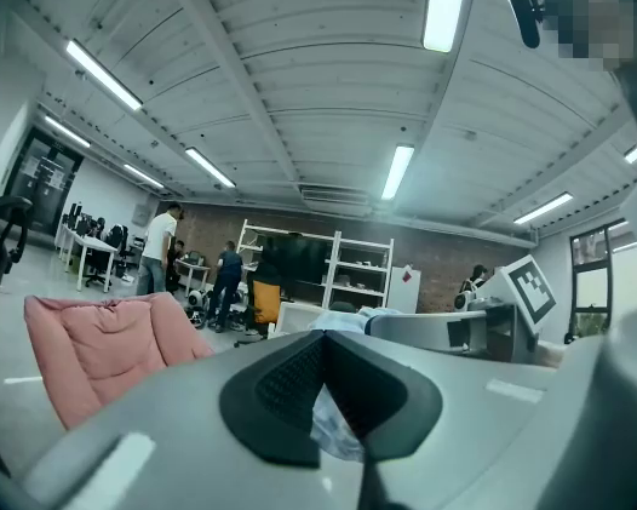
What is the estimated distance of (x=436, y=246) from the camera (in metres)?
3.663

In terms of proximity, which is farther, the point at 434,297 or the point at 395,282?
the point at 434,297

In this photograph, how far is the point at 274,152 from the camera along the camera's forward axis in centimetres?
246.9

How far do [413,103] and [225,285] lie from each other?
3.300 m

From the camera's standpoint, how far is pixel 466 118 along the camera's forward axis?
4.385 feet

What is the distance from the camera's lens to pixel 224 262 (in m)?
2.524

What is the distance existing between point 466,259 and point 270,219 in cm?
477.4

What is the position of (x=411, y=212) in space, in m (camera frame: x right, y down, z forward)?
(2.099, -0.944, 3.805)

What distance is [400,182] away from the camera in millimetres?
2363

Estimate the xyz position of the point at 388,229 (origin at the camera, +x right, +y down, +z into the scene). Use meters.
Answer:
(1.560, -0.561, 3.915)

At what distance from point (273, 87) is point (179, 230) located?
5063 millimetres

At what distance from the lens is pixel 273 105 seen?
1.800 m

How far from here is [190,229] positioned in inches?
186.04

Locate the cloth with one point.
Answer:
[334,427]

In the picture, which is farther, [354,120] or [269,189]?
[269,189]

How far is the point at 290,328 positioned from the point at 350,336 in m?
1.557

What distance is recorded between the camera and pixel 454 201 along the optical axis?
9.758ft

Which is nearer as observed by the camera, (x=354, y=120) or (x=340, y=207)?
(x=354, y=120)
